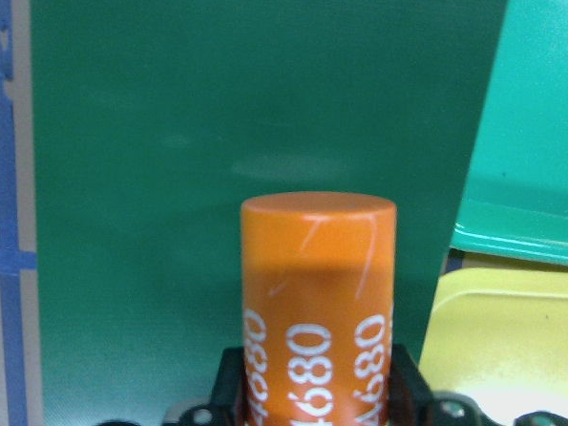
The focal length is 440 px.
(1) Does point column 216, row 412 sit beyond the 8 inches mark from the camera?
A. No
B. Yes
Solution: A
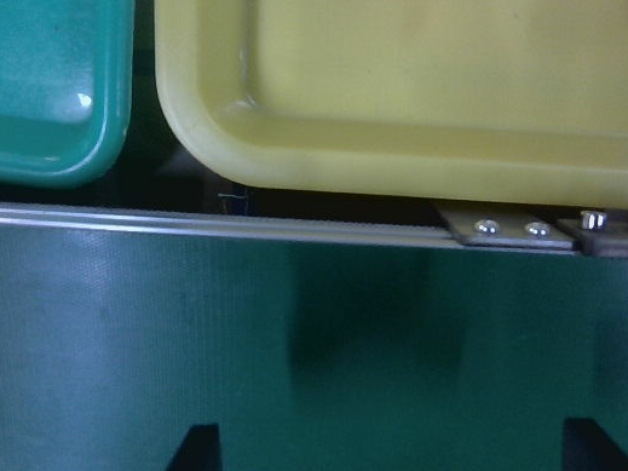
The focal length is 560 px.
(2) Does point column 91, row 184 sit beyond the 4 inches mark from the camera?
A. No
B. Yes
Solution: B
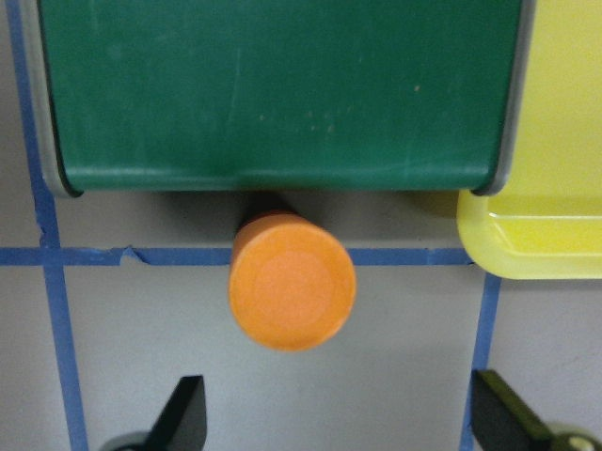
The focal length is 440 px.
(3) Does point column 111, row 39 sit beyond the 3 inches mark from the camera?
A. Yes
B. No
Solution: A
